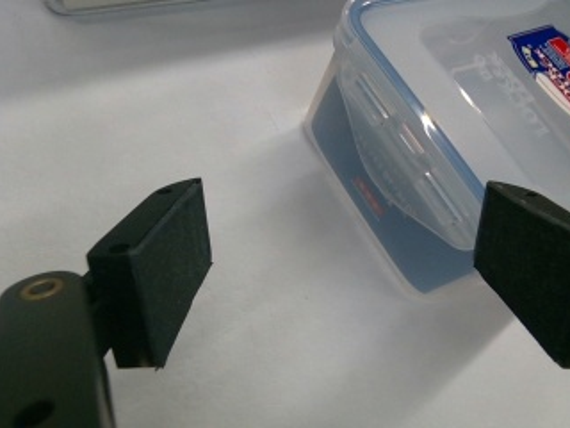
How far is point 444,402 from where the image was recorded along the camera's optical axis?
6.08 inches

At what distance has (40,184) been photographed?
0.501ft

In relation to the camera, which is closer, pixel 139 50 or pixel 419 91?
pixel 419 91

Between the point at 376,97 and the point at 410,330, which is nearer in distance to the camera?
the point at 376,97

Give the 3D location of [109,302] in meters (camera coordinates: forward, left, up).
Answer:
(0.073, 0.032, -0.016)

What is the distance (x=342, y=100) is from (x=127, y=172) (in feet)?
0.31

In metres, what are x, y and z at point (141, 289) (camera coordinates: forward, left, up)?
(0.072, 0.026, -0.014)

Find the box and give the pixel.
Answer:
(512, 134)

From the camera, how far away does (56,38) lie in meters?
0.18

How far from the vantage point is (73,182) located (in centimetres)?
15.6

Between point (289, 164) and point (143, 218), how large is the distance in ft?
0.38

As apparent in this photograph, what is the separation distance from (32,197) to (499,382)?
0.21m

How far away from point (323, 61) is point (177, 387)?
18.6 cm

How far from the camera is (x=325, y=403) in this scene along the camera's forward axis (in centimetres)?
14.4

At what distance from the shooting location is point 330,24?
24.4 cm

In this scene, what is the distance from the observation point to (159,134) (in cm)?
17.6

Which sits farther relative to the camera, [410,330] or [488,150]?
[410,330]

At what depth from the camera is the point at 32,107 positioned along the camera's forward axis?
0.17 m
